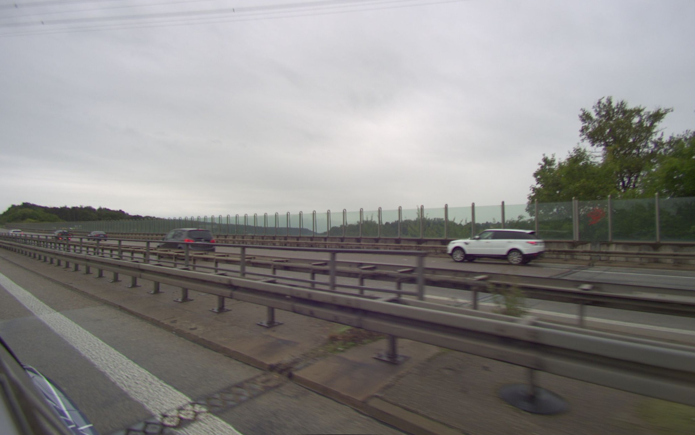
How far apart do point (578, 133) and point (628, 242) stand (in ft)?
75.4

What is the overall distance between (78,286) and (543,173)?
31.3 m

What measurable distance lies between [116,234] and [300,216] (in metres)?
58.0

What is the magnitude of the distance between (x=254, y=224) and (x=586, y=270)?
1326 inches

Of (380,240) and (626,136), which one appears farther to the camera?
(626,136)

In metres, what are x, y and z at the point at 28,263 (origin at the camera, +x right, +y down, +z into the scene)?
(-15.19, 2.21, 17.52)

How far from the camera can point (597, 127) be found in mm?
35886

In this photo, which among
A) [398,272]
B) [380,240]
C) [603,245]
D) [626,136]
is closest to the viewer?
[398,272]

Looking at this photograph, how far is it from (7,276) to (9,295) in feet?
19.9

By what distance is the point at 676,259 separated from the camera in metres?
18.0

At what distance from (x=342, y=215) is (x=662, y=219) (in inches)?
873

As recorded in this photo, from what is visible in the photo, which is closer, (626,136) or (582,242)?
(582,242)

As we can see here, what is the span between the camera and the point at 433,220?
26966mm

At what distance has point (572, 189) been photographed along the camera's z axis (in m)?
25.3

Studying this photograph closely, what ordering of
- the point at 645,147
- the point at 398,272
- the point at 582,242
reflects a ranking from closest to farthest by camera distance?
the point at 398,272, the point at 582,242, the point at 645,147

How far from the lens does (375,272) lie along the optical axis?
1418 centimetres

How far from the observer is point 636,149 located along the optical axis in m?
37.9

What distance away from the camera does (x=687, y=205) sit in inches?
874

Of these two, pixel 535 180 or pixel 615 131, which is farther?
pixel 615 131

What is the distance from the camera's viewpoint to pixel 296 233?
1478 inches

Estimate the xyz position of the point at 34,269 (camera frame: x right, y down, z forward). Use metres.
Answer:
(-12.20, 2.07, 14.32)

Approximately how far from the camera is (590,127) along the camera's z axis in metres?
39.4

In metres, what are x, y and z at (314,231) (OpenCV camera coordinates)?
(-2.76, 1.44, 35.62)
